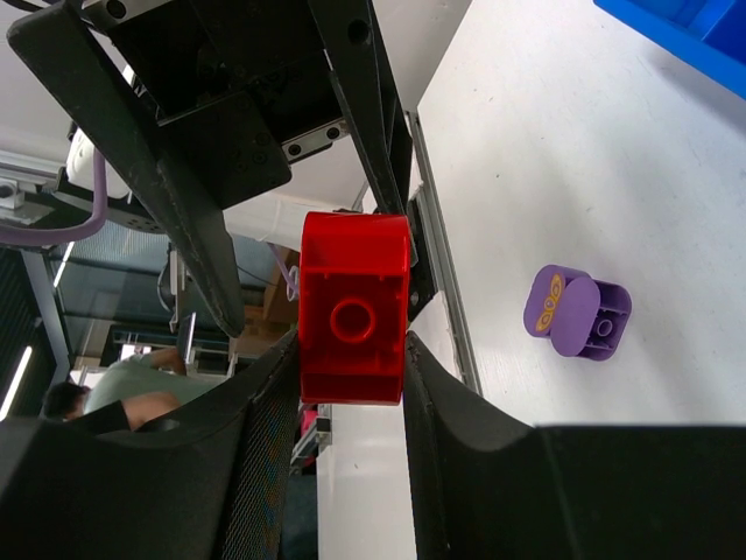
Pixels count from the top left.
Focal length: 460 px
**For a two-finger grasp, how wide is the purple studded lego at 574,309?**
8 cm

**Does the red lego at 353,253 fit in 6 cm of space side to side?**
yes

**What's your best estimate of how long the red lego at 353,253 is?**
6 cm

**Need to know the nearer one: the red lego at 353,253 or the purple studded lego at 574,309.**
the red lego

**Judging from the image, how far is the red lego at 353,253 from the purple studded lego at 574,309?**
27 cm

